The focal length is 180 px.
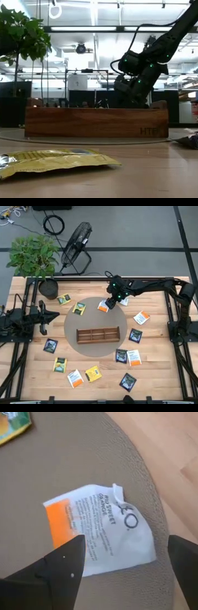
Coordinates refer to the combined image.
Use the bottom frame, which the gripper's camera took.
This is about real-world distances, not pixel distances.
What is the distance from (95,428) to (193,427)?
0.077m

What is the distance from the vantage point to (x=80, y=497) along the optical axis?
0.459 ft

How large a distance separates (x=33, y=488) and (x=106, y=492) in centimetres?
7.2

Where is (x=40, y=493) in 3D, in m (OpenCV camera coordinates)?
(-0.052, -0.015, 0.163)

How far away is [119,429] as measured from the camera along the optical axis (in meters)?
0.144

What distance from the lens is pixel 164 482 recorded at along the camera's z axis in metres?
0.127

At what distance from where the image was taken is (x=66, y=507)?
144 mm

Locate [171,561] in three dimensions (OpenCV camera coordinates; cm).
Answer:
(4.2, 2.9, 10.0)

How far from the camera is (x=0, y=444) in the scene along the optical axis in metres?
0.187

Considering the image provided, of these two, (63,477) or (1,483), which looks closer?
(63,477)

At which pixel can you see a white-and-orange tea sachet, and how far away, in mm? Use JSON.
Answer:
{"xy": [99, 528], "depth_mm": 132}

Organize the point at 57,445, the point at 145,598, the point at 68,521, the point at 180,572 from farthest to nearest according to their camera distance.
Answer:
the point at 57,445 > the point at 68,521 > the point at 145,598 > the point at 180,572

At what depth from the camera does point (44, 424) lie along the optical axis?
17.2 centimetres

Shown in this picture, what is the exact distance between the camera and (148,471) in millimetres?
132

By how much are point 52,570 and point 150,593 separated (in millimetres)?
84

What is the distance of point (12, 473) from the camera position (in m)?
0.178

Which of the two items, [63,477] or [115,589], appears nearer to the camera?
[115,589]

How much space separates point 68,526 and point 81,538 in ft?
0.148
